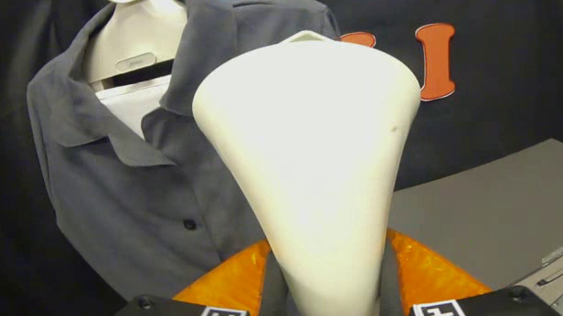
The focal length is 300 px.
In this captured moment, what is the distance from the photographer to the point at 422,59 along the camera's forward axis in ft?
3.167

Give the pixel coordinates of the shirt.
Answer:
(150, 173)

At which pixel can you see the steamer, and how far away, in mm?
(309, 153), 105 mm

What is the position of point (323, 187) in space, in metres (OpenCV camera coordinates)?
(0.014, 0.012, 0.105)

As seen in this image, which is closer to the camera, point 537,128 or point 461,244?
point 461,244

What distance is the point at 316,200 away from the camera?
10.6 centimetres

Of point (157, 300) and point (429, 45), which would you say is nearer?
point (157, 300)

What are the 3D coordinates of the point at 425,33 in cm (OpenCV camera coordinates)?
(52.4, -51.9, 91.9)

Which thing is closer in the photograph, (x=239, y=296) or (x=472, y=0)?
(x=239, y=296)

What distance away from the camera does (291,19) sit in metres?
0.276

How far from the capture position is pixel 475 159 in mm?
1157

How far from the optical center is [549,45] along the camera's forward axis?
0.835m

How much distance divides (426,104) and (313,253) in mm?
1119

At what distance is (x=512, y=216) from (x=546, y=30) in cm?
116.2

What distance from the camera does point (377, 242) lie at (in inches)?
4.38

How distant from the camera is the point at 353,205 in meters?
0.106

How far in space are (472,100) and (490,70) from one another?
0.172 metres

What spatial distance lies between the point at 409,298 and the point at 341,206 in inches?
1.78

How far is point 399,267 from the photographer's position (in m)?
0.103
